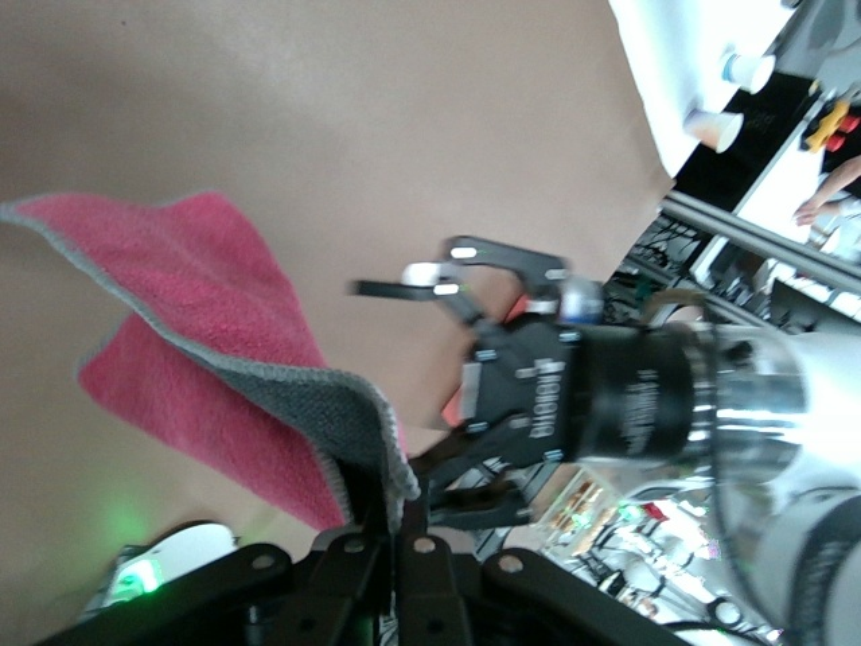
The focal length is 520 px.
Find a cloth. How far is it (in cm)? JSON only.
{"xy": [213, 366], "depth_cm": 15.3}
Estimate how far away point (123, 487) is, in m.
0.629
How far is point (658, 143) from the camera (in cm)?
105.3
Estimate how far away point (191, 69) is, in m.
0.444
